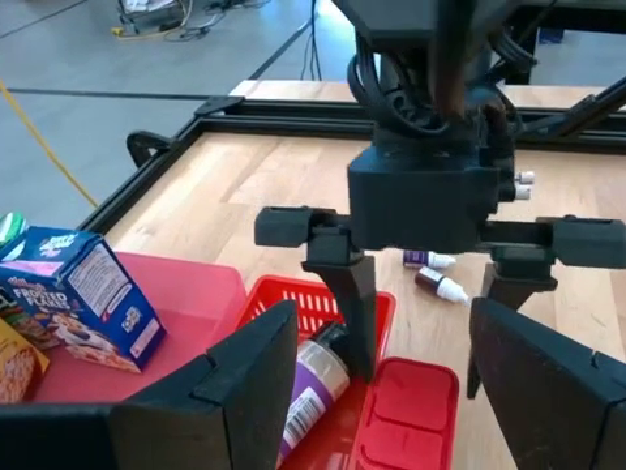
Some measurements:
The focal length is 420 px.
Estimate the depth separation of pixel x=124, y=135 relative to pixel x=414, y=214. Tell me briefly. 7.9 feet farther.
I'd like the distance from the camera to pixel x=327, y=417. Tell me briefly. Maybe 1.0 feet.
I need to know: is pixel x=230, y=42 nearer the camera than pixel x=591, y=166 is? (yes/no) No
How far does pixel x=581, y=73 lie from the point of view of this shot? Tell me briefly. Maybe 6.7 feet.
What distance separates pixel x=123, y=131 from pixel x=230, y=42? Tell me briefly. About 4.6 feet apart.
